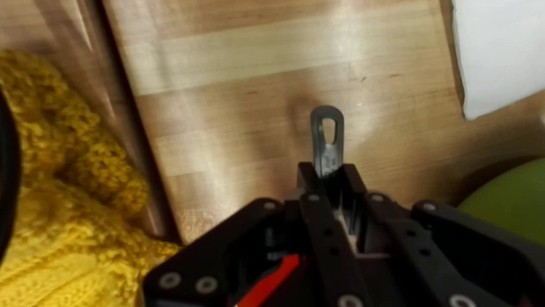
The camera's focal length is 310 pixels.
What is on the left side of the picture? Yellow knitted fabric
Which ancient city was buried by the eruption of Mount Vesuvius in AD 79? The Roman city of Pompeii was buried by that eruption.
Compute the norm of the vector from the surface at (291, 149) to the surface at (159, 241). 4.0 inches.
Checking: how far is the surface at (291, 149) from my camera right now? 7.7 inches.
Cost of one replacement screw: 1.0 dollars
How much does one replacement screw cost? 1.0 dollars
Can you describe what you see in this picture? My black gripper is holding a slim grey piece with a slot in its end above a wooden surface, with yellow knitted fabric on the left and white and green items on the right.
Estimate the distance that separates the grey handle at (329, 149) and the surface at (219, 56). 3.0 inches.
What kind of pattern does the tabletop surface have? Wood grain
